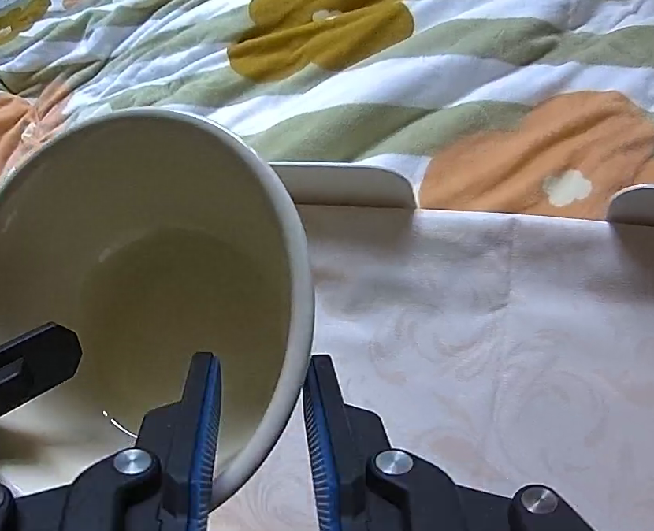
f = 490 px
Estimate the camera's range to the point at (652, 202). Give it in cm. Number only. 18.5
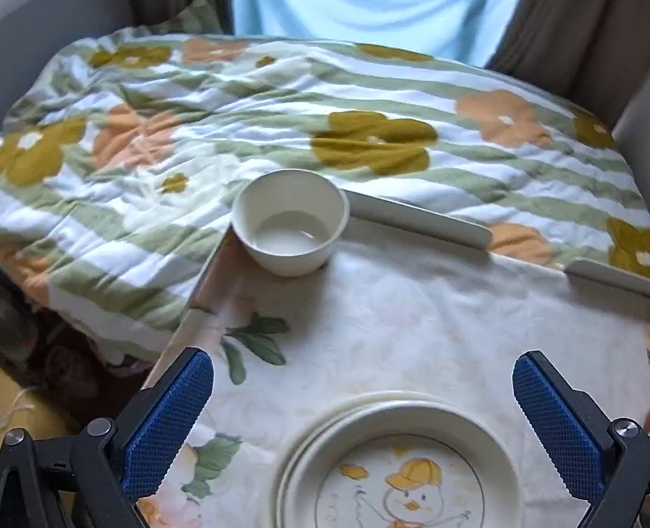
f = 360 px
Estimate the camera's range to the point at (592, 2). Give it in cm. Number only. 68.8
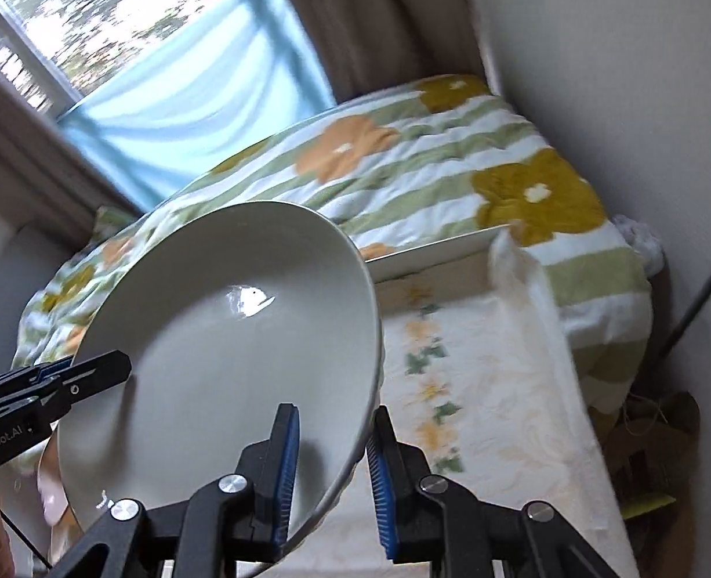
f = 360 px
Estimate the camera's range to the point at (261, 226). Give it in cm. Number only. 16.7
